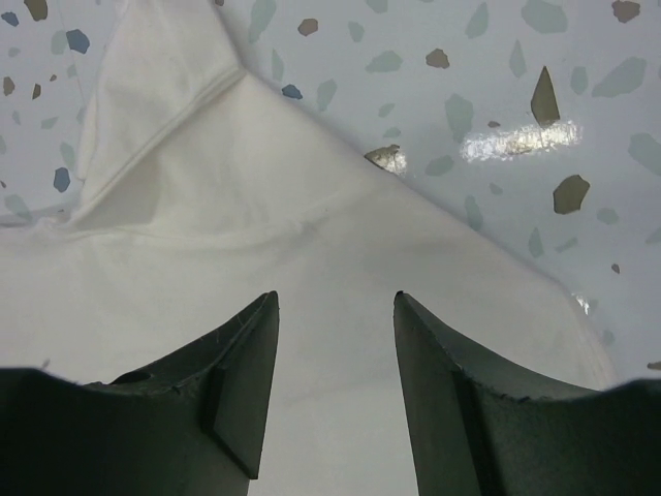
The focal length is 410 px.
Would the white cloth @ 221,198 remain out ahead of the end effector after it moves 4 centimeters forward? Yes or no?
Yes
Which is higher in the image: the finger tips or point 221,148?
Point 221,148
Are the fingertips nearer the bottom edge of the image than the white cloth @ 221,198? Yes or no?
Yes
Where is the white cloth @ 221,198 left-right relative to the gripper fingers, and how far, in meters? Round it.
Left 0.06 meters
